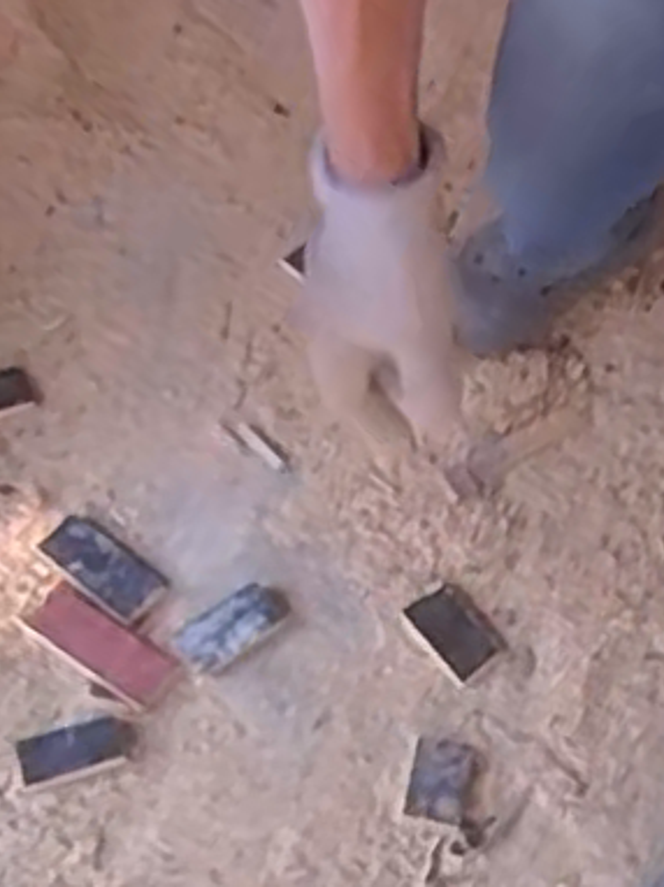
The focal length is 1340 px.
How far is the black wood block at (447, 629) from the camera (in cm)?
116.0
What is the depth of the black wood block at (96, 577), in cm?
118.6
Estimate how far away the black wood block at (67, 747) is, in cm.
108.8
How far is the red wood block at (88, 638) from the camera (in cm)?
114.5
